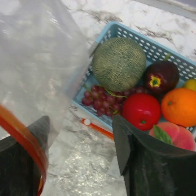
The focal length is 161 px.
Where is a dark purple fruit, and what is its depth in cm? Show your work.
Pixel: (161, 76)
Edges: (145, 86), (177, 67)
Apparent span = √((177 - 145)² + (86 - 67)²) = 37 px
True span ≈ 7.3 cm
Depth = focal length × true span / apparent span = 161 × 7.3 / 37 = 31.8 cm
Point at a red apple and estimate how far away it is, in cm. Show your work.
Pixel: (141, 111)
Edges: (127, 98), (157, 122)
Apparent span = √((157 - 127)² + (122 - 98)²) = 38 px
True span ≈ 7.6 cm
Depth = focal length × true span / apparent span = 161 × 7.6 / 38 = 32.2 cm
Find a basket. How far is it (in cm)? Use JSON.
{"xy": [120, 28], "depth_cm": 37.1}
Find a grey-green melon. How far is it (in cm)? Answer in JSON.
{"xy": [119, 63], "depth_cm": 31.0}
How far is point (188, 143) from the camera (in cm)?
27.7
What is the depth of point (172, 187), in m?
0.055
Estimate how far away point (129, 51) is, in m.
0.310
